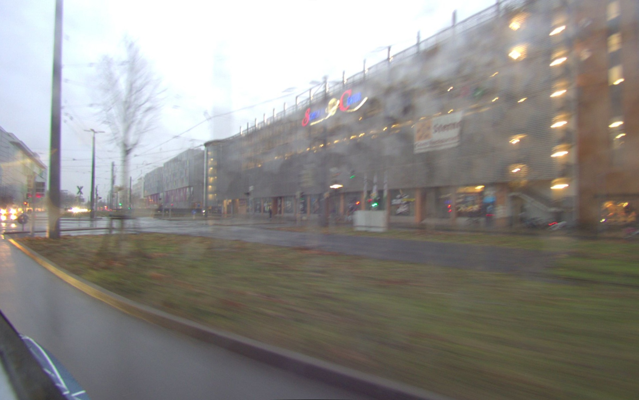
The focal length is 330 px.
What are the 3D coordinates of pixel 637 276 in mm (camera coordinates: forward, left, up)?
(8085, -7871, -1839)

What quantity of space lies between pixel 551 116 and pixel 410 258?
97.5 ft

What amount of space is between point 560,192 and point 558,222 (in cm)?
499

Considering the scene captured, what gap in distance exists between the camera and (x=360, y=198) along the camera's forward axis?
5347 centimetres

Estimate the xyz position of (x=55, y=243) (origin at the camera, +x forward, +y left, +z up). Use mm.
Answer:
(13909, 10874, -1828)

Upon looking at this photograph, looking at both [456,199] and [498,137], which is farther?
[456,199]

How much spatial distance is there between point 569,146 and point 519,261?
30.1 meters

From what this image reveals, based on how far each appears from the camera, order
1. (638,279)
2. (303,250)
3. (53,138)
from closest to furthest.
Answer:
(638,279), (303,250), (53,138)

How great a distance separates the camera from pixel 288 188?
72.4m

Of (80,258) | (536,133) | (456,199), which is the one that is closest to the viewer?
(80,258)

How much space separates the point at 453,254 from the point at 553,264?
297 centimetres

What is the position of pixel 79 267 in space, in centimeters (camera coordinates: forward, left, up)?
(786, 556, -157)

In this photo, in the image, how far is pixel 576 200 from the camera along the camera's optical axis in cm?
3240

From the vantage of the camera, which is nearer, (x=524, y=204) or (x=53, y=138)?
(x=53, y=138)

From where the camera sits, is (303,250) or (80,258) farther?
(303,250)

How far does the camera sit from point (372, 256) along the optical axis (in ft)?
37.7

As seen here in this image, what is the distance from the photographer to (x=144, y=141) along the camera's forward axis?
9.34 metres

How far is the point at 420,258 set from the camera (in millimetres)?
10955

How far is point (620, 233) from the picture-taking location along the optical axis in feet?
77.6

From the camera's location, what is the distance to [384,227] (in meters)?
21.8

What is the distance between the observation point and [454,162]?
39388 millimetres

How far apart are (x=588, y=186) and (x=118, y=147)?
41.2 metres

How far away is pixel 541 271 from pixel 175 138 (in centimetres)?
1851
